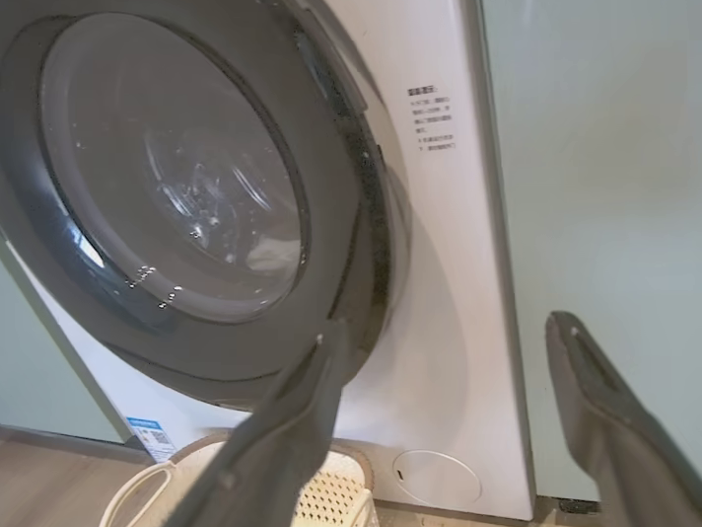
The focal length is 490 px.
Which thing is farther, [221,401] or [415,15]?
[221,401]

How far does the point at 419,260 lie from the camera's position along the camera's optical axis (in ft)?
1.35

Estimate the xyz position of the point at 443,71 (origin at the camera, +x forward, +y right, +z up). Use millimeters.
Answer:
(323, 62, 131)

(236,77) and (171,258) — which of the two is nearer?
(236,77)

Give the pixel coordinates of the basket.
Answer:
[343,506]

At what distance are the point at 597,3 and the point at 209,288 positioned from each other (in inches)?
17.83

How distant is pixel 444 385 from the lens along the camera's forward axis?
0.47m

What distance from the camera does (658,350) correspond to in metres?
0.36

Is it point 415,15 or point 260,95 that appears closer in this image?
point 415,15

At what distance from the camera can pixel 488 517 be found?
0.58 m

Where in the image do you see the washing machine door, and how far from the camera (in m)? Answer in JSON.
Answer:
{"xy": [17, 239], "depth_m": 0.569}

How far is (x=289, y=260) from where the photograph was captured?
47.8 centimetres

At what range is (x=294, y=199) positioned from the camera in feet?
1.46

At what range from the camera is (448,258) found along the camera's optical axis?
15.66 inches

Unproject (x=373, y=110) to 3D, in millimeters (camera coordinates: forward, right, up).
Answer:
(369, 17, 116)

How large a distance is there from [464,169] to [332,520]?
502mm

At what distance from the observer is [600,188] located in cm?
31.6

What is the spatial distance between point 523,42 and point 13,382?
90.8 cm

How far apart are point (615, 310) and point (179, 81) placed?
41.1 cm
